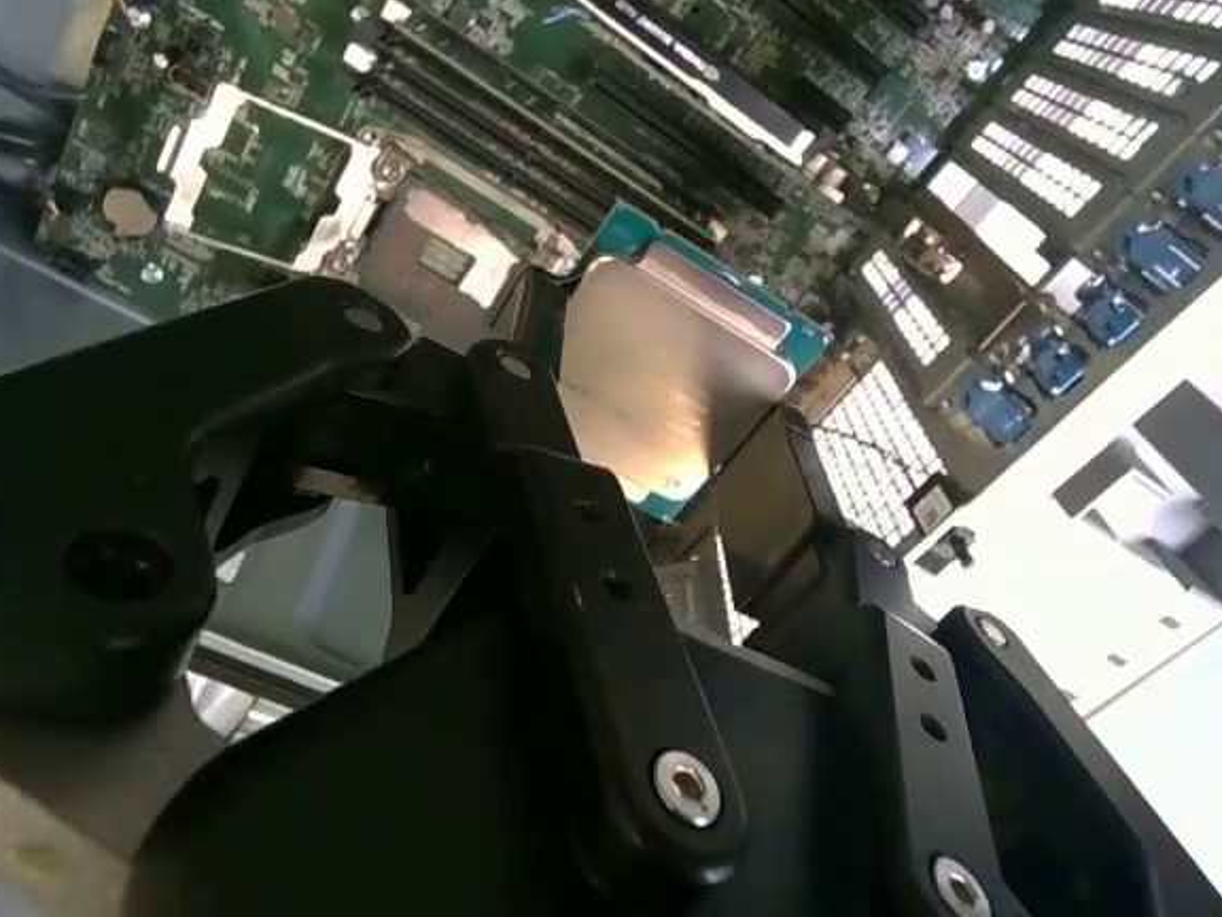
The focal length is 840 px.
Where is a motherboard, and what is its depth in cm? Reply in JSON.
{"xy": [724, 66], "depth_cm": 25.0}
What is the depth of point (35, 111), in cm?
33.2
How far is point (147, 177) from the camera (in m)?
0.332
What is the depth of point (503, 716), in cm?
7.1
